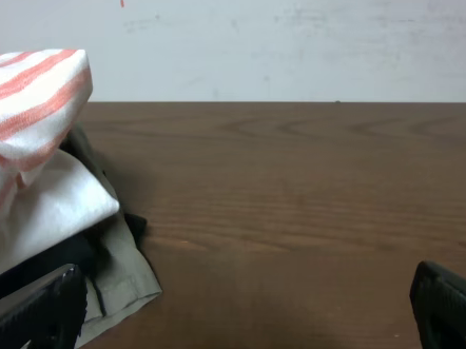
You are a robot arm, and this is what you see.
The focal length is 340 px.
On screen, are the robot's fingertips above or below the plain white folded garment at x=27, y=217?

Below.

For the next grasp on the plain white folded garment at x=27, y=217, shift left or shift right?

Left.

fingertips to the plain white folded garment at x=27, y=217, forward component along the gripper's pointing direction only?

94 mm.

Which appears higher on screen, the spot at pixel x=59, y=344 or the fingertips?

The fingertips.

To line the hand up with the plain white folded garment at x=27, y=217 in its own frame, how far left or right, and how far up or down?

Left 125 mm and down 46 mm.

